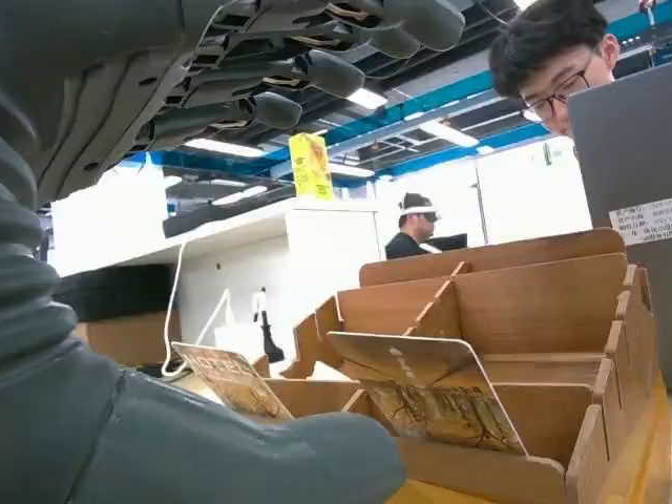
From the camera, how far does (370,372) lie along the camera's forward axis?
0.153m

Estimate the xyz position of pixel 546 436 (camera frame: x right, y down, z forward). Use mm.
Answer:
(77, 67, 158)

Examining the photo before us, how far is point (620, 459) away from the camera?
154mm

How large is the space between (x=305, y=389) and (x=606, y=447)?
0.136 metres

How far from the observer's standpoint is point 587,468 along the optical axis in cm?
12.9

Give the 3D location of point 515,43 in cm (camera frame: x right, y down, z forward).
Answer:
(28.6, -33.3, 69.8)

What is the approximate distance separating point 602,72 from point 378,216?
42.1 centimetres

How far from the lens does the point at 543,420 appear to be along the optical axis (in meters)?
0.158

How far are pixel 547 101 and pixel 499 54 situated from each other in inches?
4.39

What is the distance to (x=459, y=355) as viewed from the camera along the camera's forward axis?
0.120 meters

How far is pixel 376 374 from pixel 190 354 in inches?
4.05

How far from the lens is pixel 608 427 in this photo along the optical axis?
0.475 feet

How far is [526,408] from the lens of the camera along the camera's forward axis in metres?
0.162

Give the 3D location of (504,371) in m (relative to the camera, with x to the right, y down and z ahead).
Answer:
(0.094, 0.066, 0.243)

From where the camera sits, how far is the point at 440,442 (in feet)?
0.515

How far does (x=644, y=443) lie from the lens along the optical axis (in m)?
0.182
